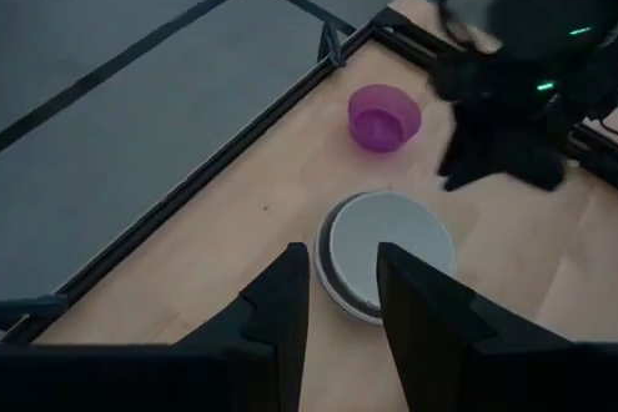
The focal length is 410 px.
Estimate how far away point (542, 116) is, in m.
0.355
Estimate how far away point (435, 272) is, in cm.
8.8
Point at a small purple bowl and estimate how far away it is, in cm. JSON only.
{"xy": [383, 110], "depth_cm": 70.3}
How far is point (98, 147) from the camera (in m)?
1.470
